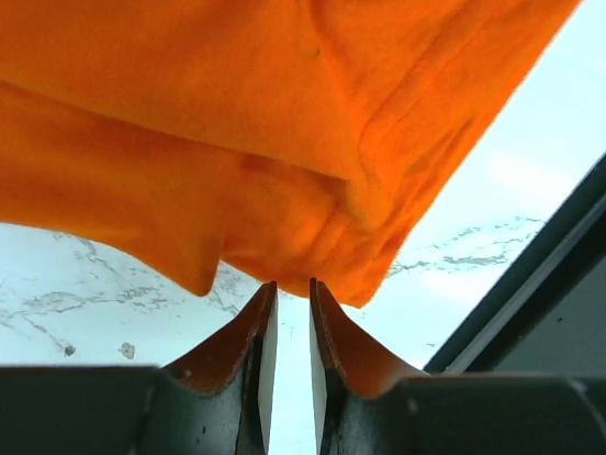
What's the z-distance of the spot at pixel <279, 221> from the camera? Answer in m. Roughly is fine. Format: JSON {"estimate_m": 0.15}
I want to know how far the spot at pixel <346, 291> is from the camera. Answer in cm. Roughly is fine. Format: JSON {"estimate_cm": 17}
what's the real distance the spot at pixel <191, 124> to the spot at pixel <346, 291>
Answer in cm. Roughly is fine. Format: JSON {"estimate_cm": 9}
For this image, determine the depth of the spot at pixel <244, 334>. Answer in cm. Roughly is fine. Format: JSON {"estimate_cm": 10}
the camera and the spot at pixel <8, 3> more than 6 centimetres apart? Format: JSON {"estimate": true}
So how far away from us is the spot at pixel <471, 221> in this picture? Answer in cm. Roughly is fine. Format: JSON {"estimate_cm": 16}
